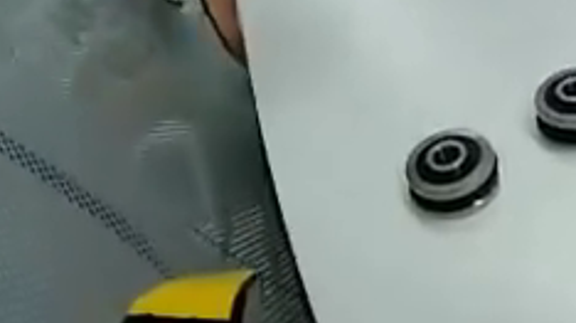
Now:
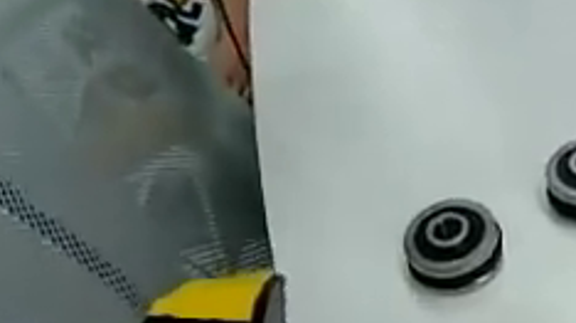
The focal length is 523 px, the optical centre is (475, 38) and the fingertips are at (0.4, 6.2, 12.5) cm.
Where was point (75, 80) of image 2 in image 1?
[82, 45]
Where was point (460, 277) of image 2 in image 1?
[459, 199]
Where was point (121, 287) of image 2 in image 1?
[137, 241]
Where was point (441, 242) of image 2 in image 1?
[441, 167]
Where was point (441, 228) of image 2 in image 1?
[440, 154]
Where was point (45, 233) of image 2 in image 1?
[61, 191]
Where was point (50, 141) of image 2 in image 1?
[61, 104]
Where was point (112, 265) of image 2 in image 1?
[127, 221]
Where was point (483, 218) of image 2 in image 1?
[479, 144]
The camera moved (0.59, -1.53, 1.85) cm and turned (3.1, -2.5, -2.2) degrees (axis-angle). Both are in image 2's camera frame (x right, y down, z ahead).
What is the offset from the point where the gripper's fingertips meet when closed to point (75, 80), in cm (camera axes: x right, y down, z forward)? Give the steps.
In image 1: (82, 45)
Lens distortion: too large to triangulate
Depth ≈ 22.1 cm
Right of the camera ≈ -21.6 cm
Down from the camera ≈ 2.2 cm
From the fingertips = (right, down, depth) − fingertips = (-21.6, 2.2, 22.1) − (0.4, 6.2, 12.5) = (-22.0, -4.0, 9.6) cm
Would closing now pinch that exact spot? no
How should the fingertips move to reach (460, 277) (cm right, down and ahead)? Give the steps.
In image 1: (459, 199)
Lens distortion: too large to triangulate
Depth ≈ 19.7 cm
Right of the camera ≈ -0.6 cm
Down from the camera ≈ 9.7 cm
From the fingertips = (right, down, depth) − fingertips = (-0.6, 9.7, 19.7) − (0.4, 6.2, 12.5) = (-1.0, 3.5, 7.2) cm
Would closing now pinch that exact spot? no
